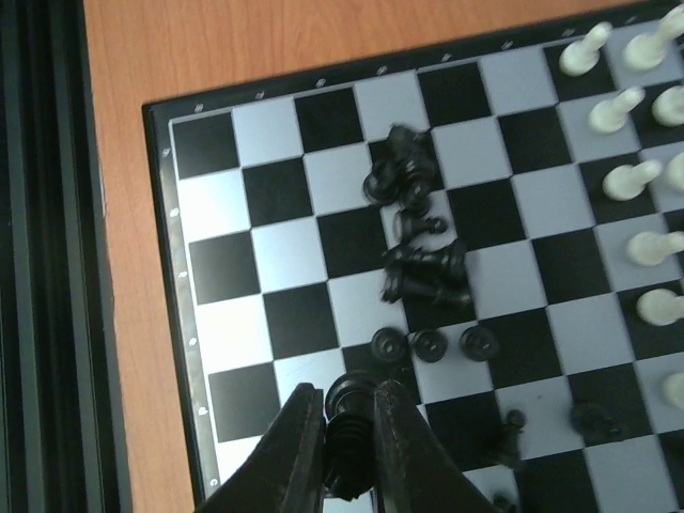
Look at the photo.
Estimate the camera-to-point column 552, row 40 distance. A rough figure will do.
8 in.
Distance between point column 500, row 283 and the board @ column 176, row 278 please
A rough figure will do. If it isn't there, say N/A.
6 in.
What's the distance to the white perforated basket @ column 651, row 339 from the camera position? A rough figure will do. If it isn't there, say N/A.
N/A
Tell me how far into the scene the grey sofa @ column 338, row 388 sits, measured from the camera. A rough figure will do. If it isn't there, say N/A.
N/A
